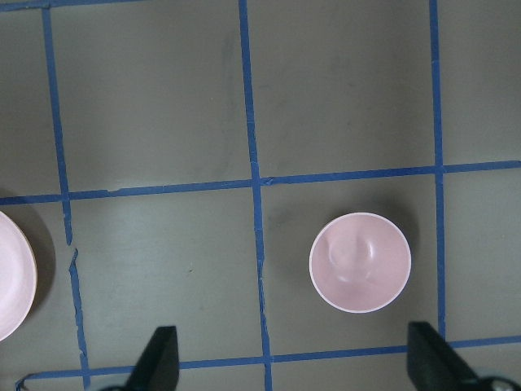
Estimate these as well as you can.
- Tell me how far the end effector's fingertips are from the bowl at (361,252).
- 34.0 centimeters
